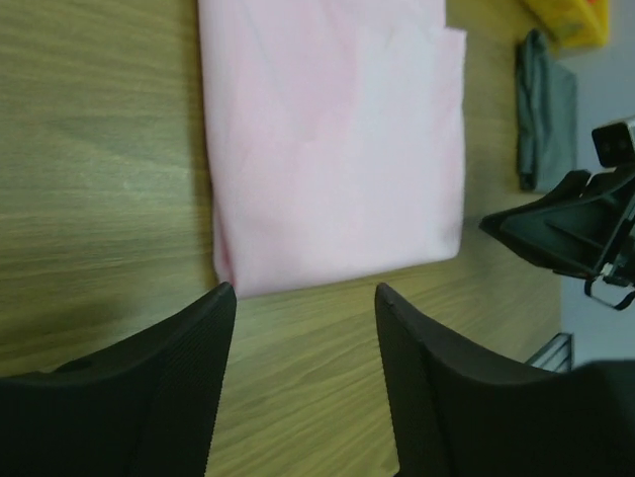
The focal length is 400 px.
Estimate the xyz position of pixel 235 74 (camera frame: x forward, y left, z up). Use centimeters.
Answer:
(20.1, 4.2, 8.3)

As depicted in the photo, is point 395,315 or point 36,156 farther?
point 36,156

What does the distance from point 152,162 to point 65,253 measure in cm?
5.2

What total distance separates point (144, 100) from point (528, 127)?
499mm

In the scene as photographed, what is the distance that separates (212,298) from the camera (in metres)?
0.127

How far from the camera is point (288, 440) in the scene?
9.22 inches

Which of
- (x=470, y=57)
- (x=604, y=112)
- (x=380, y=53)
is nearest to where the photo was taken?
(x=380, y=53)

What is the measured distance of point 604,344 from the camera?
0.685 metres

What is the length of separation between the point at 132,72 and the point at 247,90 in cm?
5.6

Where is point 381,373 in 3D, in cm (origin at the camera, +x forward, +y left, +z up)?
(30.3, -5.0, -10.4)

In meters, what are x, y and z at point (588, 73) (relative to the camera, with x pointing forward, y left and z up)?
(0.678, -0.469, 0.285)

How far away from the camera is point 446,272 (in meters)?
0.380

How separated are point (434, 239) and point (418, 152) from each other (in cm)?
7.7

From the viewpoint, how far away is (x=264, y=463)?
0.222 m

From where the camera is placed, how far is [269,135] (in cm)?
21.4

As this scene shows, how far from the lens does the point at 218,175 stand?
0.620ft

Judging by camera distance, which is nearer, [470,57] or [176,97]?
[176,97]

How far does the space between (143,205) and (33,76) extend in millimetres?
60

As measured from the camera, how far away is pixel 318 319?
0.253 metres

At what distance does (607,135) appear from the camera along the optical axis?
374 millimetres

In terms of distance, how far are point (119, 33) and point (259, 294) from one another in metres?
0.132

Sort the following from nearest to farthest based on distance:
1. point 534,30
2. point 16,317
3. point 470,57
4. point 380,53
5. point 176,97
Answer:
1. point 16,317
2. point 176,97
3. point 380,53
4. point 470,57
5. point 534,30

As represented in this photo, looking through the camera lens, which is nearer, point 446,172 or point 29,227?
point 29,227
